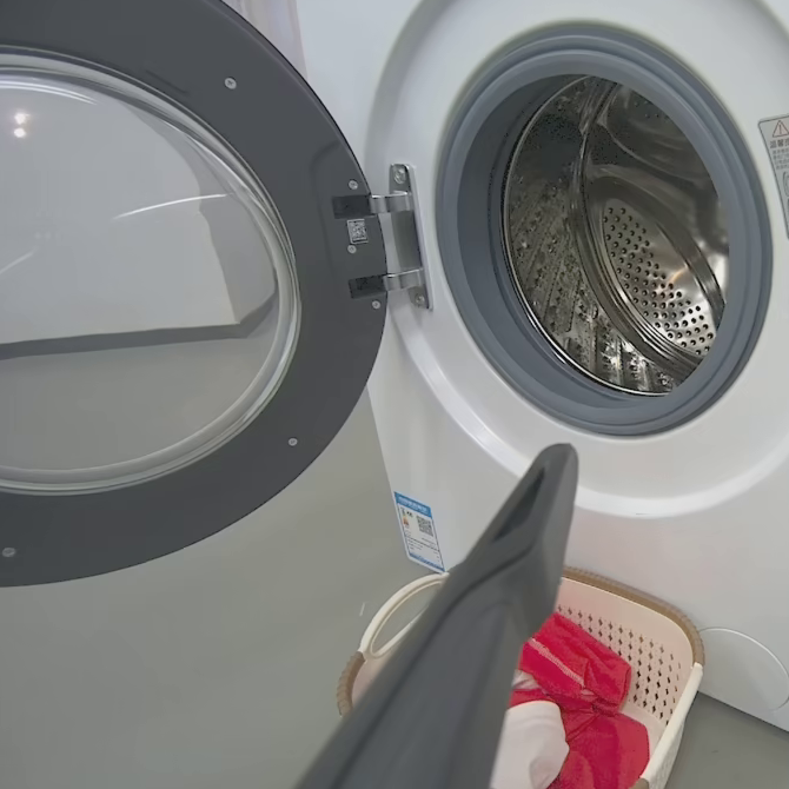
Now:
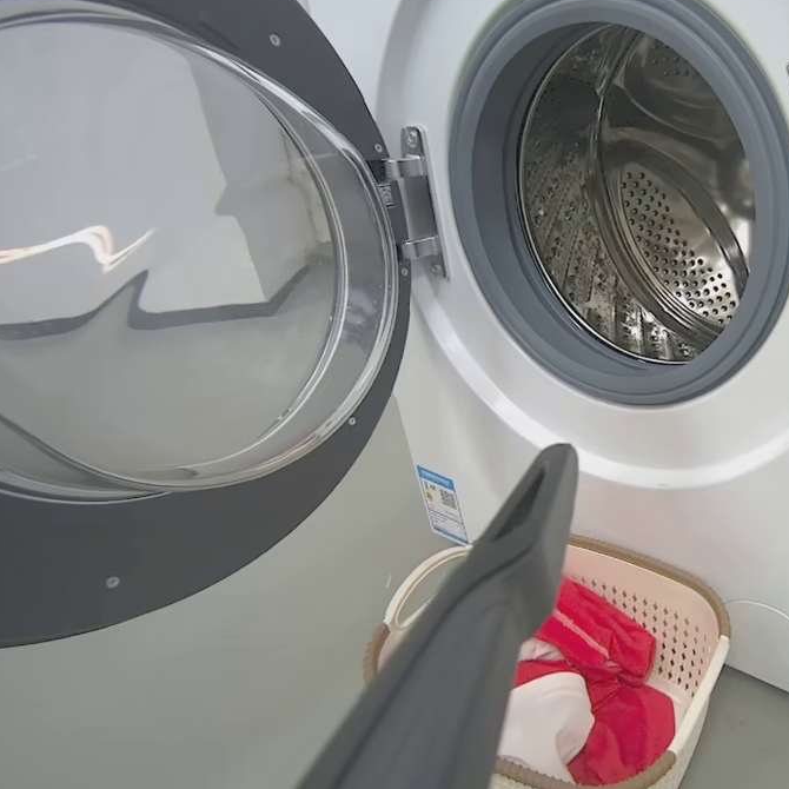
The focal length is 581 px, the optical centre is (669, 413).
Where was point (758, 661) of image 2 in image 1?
[732, 688]
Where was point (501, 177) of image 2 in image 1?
[485, 213]
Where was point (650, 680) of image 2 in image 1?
[625, 708]
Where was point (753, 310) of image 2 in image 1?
[727, 345]
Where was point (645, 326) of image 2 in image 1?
[625, 356]
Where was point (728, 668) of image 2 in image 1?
[702, 696]
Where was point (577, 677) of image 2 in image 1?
[552, 706]
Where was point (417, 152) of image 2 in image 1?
[404, 188]
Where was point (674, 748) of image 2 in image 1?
[647, 776]
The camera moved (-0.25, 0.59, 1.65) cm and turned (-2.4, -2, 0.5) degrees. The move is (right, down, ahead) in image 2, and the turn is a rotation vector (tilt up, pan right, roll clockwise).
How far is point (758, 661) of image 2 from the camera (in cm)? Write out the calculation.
Same point in image 1: (732, 688)
Lens distortion: small
Corrected for the turn = (732, 688) rotated by (2.4, 2, -0.5) degrees = (754, 659)
Parallax in x = 754 − 758 = -4 px, too small to triangulate
Estimated depth ≈ 59.4 cm
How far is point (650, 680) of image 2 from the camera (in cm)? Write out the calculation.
Same point in image 1: (625, 708)
Lens distortion: small
Corrected for the turn = (625, 708) rotated by (2.4, 2, -0.5) degrees = (648, 678)
Parallax in x = 648 − 650 = -2 px, too small to triangulate
Estimated depth ≈ 62.0 cm
